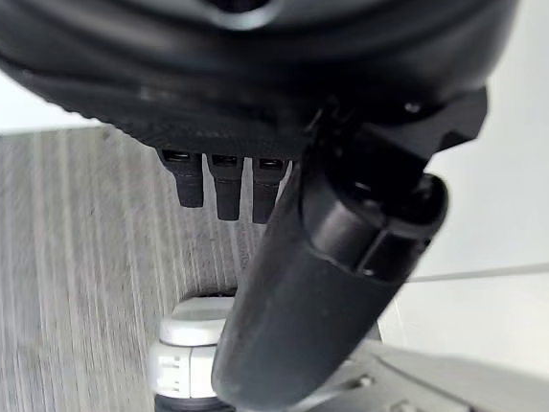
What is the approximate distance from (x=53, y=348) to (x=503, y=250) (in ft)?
2.413

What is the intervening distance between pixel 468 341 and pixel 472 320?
3.8 centimetres

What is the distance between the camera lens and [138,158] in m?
0.651

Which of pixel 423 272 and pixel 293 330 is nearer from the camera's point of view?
pixel 293 330

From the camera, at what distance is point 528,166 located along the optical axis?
0.908ft

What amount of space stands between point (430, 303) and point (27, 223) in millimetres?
770

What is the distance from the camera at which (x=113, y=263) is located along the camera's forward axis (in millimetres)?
585

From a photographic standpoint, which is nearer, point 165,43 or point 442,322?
point 165,43

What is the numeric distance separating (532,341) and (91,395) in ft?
2.246

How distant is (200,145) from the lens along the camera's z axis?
7.5 cm

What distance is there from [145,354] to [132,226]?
0.836 feet

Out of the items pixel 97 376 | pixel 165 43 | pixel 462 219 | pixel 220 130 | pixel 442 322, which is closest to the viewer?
pixel 165 43

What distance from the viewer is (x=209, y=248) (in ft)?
2.011

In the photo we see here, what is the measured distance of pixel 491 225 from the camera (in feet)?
1.074

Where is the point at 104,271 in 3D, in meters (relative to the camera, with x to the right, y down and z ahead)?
(-0.341, 0.133, 0.579)

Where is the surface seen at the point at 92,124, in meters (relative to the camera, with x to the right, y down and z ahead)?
(-0.400, -0.178, 0.656)

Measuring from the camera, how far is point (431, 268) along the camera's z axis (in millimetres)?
446

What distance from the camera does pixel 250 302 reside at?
6.7 centimetres

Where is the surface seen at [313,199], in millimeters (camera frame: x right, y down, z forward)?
(7, -1, 52)

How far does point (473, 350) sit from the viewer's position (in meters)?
0.377

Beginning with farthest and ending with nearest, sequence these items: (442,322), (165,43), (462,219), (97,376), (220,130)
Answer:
(97,376) → (442,322) → (462,219) → (220,130) → (165,43)

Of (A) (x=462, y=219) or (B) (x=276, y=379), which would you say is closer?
(B) (x=276, y=379)

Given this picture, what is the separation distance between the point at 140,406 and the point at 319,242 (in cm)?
64.7
